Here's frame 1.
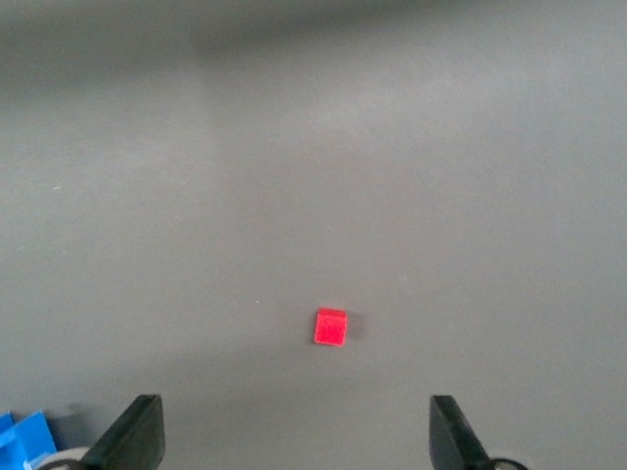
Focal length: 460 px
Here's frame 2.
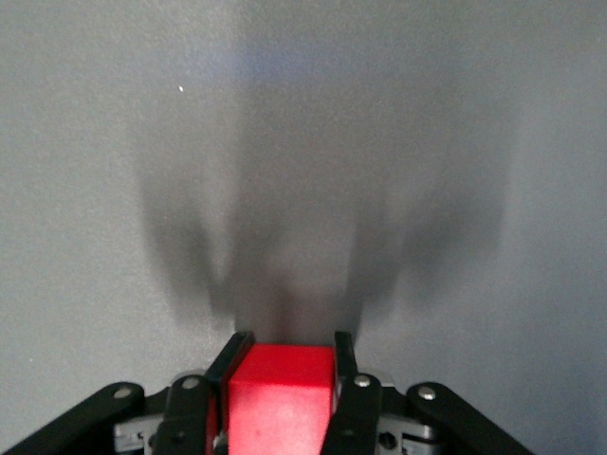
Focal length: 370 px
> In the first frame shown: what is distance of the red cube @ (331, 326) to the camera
560 millimeters.
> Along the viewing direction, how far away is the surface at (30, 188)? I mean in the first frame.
583 millimeters.
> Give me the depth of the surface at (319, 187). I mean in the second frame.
141 millimeters.
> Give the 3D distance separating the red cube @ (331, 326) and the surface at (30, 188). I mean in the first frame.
420 millimeters.
